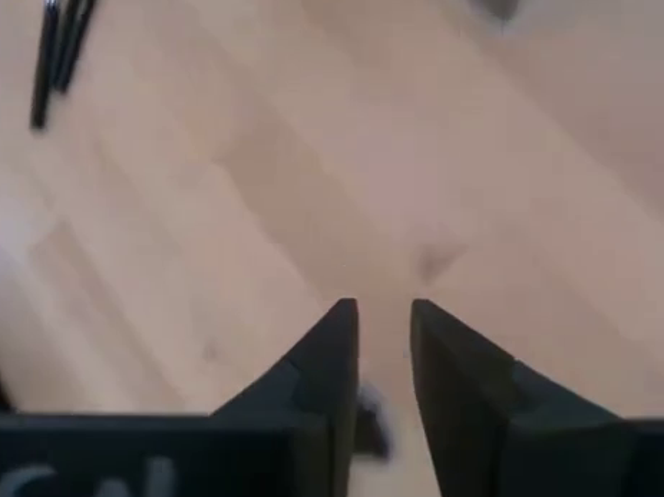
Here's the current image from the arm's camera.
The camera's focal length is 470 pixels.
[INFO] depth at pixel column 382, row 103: 238mm
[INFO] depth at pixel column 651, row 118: 203mm
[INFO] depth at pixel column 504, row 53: 225mm
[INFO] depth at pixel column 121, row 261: 273mm
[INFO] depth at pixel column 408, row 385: 220mm
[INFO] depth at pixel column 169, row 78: 276mm
